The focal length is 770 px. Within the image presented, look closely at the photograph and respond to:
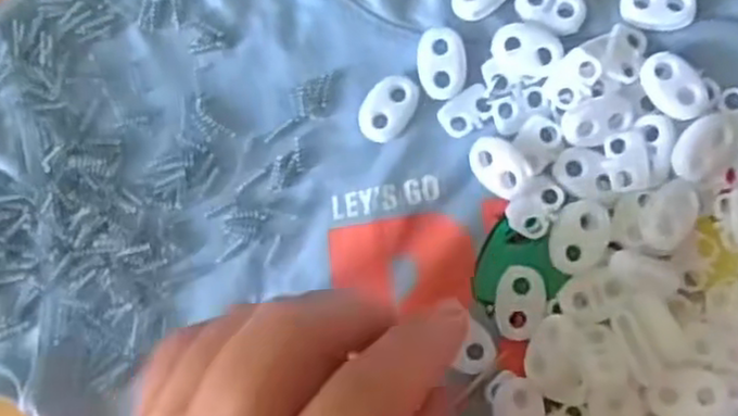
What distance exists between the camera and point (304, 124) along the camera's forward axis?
0.822 feet

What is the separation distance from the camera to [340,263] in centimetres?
24.6

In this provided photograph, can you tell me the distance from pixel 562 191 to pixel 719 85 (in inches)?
2.29

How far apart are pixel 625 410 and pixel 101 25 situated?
20.6 centimetres

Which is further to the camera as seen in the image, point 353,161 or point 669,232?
point 353,161

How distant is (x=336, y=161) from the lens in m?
0.249

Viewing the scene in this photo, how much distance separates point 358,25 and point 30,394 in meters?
0.154

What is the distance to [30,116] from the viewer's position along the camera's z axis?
0.260 metres

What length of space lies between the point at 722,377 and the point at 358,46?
0.150m

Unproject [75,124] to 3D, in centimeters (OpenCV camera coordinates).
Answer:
(-9.6, -2.8, 26.0)

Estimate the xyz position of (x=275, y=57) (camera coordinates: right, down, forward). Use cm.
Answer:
(-3.1, -5.0, 25.4)

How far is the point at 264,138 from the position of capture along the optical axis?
9.91 inches

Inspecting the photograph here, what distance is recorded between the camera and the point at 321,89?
0.250 meters

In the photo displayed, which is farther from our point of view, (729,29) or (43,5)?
(43,5)

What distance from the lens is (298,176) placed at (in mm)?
251

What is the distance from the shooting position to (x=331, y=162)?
25.0cm

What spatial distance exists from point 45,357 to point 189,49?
108 mm

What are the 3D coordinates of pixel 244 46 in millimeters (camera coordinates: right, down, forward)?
(-41, -54, 257)

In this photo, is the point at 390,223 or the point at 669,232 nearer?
the point at 669,232

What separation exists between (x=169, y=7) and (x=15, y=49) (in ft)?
0.174

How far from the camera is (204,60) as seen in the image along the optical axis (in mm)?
257
